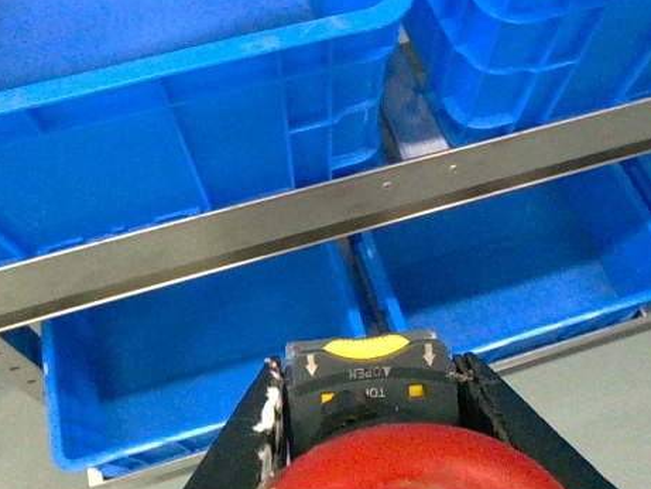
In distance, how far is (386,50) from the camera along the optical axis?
32.2cm

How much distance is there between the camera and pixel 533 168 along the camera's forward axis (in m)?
0.50

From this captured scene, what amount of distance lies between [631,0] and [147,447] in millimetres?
672

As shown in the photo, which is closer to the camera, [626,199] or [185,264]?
[185,264]

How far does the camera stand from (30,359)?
73.9 cm

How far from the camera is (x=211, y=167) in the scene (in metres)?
0.37

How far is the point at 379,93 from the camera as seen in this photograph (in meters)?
0.37

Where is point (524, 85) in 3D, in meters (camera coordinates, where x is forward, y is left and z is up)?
(0.398, -0.138, 0.111)

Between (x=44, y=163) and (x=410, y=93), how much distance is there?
0.27m

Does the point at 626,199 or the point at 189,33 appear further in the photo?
the point at 626,199

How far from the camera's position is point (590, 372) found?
3.474ft

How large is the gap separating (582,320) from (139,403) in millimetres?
658

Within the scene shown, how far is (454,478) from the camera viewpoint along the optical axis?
0.206 feet

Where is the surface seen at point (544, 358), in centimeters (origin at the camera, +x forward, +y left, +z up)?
(107.8, -41.3, -21.6)

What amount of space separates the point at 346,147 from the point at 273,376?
0.34 m

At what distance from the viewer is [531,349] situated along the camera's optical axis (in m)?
0.91

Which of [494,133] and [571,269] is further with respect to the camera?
[571,269]
